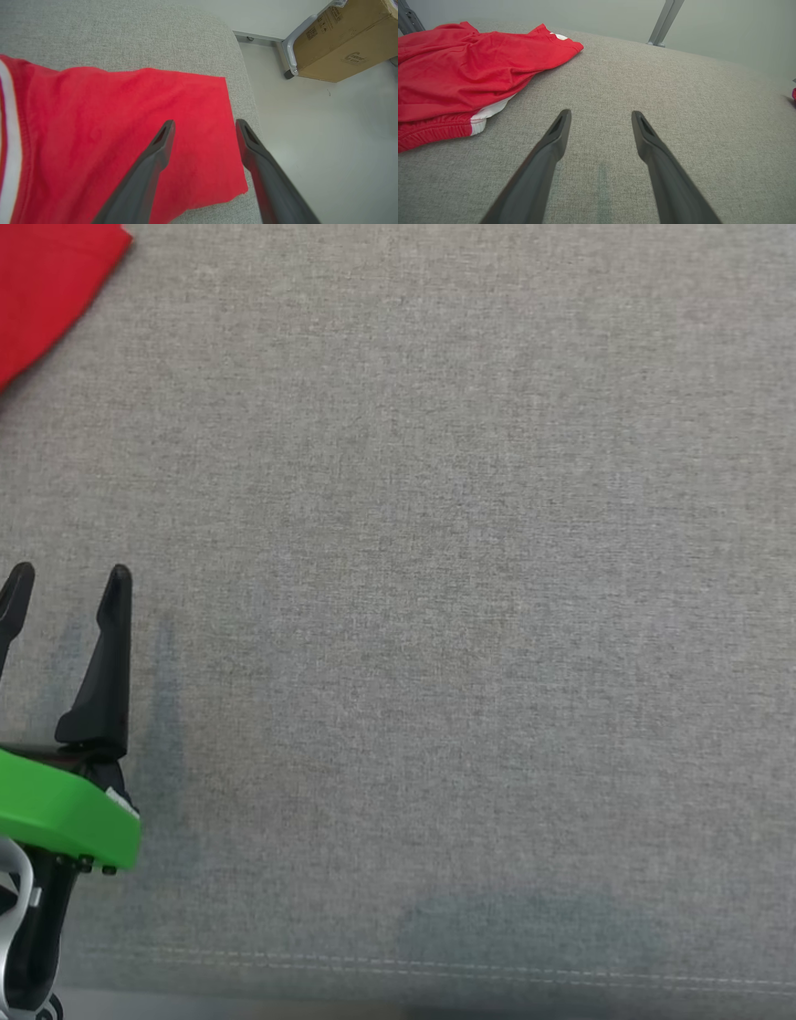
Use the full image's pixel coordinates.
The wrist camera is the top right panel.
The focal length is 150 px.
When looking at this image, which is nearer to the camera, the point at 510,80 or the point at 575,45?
the point at 510,80

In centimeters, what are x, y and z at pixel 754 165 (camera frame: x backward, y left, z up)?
(-18.6, -20.6, -7.5)

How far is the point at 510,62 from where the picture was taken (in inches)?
7.09

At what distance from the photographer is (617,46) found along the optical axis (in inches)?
12.40

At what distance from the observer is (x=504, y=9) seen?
0.496 m

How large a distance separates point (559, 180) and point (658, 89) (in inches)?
7.63

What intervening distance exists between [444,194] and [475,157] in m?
0.036

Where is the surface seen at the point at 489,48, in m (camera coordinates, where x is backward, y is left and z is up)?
(-0.175, 0.125, 0.070)

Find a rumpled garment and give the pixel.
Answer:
(460, 68)

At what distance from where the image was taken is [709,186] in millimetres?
161

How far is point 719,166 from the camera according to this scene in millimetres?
177

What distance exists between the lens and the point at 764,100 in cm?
28.2

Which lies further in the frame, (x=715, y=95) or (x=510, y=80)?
(x=715, y=95)

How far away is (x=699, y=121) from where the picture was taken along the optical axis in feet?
0.702

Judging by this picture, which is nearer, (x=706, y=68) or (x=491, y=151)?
(x=491, y=151)

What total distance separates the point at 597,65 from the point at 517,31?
0.172m

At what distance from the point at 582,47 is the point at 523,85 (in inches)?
4.97

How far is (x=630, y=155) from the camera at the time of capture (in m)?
0.166
